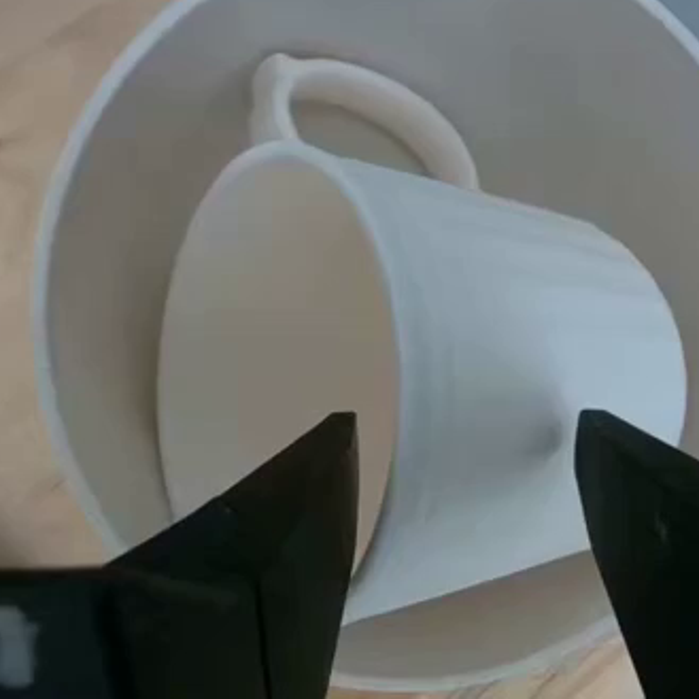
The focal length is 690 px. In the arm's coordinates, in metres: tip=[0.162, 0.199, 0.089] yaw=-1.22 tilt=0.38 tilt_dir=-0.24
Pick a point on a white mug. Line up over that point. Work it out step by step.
White mug: at (391, 296)
Going straight down, the gripper lands at: (476, 443)
Gap right in the picture ≈ -0.015 m
Gap up in the picture ≈ 0.024 m
Picture right, in the arm's axes = (cos(yaw), sin(yaw)) = (cos(-1.22), sin(-1.22)) = (0.344, -0.939)
Picture up, in the arm's axes = (-sin(yaw), cos(yaw)) = (0.939, 0.344)
Move = gap right * picture right + gap up * picture up = -0.015 * (0.344, -0.939) + 0.024 * (0.939, 0.344) = (0.017, 0.022) m
Goal = tip + move = (0.162, 0.199) + (0.017, 0.022) = (0.179, 0.221) m
Distance to move = sqrt(0.017^2 + 0.022^2) = 0.028 m
Lined up already (within 0.02 m)? 0.028 >= 0.02, so no
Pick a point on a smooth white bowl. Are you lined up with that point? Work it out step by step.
Smooth white bowl: at (574, 83)
Going straight down, the gripper lands at: (476, 443)
Gap right in the picture ≈ 0.037 m
Gap up in the picture ≈ 0.073 m
Picture right, in the arm's axes = (cos(yaw), sin(yaw)) = (cos(-1.22), sin(-1.22)) = (0.344, -0.939)
Picture up, in the arm's axes = (-sin(yaw), cos(yaw)) = (0.939, 0.344)
Move = gap right * picture right + gap up * picture up = 0.037 * (0.344, -0.939) + 0.073 * (0.939, 0.344) = (0.081, -0.010) m
Goal = tip + move = (0.162, 0.199) + (0.081, -0.010) = (0.243, 0.189) m
Distance to move = sqrt(0.081^2 + (-0.010)^2) = 0.082 m
Lined up (within 0.02 m)? 0.082 >= 0.02, so no
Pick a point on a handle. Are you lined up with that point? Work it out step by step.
Handle: at (326, 81)
Going straight down, the gripper lands at: (476, 443)
Gap right in the picture ≈ -0.018 m
Gap up in the picture ≈ 0.072 m
Picture right, in the arm's axes = (cos(yaw), sin(yaw)) = (cos(-1.22), sin(-1.22)) = (0.344, -0.939)
Picture up, in the arm's axes = (-sin(yaw), cos(yaw)) = (0.939, 0.344)
Move = gap right * picture right + gap up * picture up = -0.018 * (0.344, -0.939) + 0.072 * (0.939, 0.344) = (0.061, 0.042) m
Goal = tip + move = (0.162, 0.199) + (0.061, 0.042) = (0.223, 0.241) m
Distance to move = sqrt(0.061^2 + 0.042^2) = 0.074 m
Lined up (within 0.02 m)? 0.074 >= 0.02, so no
